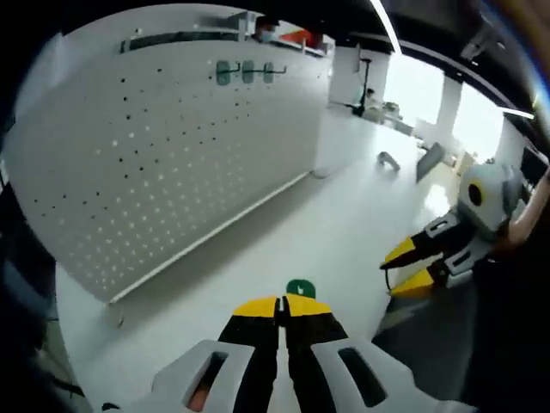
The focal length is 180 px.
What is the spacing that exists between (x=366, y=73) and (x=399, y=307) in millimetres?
2225

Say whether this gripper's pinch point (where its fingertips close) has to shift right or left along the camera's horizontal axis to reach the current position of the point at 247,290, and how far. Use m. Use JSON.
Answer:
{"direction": "left", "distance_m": 0.049}

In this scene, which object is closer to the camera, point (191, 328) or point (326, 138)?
point (191, 328)

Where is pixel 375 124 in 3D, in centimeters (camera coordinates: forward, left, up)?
(149.1, -98.8, 86.0)

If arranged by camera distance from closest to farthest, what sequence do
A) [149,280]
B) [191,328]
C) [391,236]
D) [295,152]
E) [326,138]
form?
[191,328] < [149,280] < [391,236] < [295,152] < [326,138]

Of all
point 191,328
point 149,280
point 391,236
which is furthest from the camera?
point 391,236

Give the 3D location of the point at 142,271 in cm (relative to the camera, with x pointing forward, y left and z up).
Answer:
(26.9, 26.2, -11.8)

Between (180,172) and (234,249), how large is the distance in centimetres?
18.8

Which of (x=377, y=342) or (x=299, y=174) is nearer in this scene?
(x=377, y=342)

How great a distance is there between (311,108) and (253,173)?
0.249m

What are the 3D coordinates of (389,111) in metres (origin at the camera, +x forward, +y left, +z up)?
(2.743, -2.242, 1.970)

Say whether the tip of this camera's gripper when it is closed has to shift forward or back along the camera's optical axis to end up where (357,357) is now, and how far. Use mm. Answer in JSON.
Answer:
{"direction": "back", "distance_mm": 80}

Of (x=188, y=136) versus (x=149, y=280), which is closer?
(x=188, y=136)

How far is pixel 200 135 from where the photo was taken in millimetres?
255

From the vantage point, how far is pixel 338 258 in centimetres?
35.8

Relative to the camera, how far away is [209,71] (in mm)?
201

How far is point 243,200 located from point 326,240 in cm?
21.0

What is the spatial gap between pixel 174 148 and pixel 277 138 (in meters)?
0.241

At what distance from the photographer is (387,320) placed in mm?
247

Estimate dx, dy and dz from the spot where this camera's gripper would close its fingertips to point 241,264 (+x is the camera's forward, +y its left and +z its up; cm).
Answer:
(21.4, 6.7, -5.4)

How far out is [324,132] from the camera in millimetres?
1015

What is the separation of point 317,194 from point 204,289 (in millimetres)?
386

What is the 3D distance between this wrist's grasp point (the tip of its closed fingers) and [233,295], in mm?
205

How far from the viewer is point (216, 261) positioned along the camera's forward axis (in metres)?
0.338

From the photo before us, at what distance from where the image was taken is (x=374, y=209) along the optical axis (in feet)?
1.590

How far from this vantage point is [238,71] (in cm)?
23.5

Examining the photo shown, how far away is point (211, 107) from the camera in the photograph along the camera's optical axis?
0.243 metres
